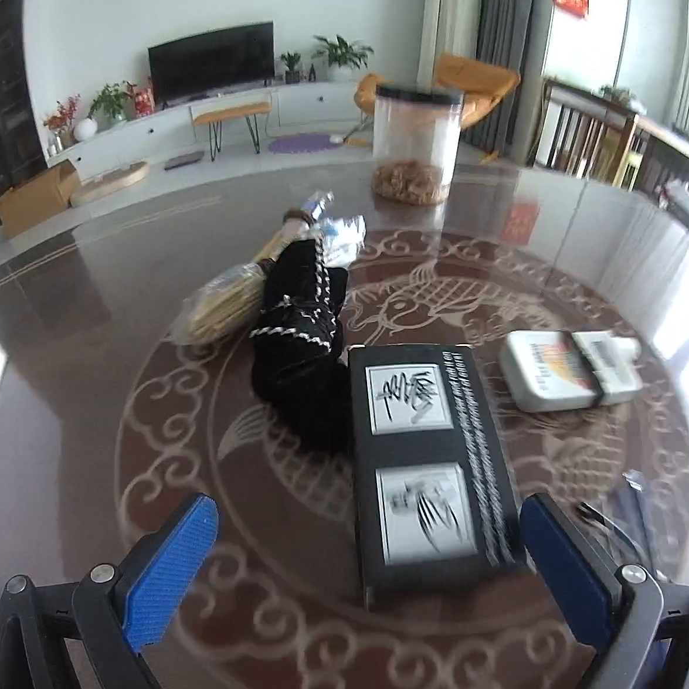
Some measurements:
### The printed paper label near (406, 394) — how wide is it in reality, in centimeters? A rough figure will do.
around 3 centimeters

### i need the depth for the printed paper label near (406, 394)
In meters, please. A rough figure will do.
around 0.14 meters

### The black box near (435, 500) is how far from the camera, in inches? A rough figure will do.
around 5 inches

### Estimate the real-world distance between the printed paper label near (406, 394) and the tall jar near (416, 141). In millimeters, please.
around 277 millimeters

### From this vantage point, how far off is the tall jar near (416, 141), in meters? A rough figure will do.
around 0.28 meters

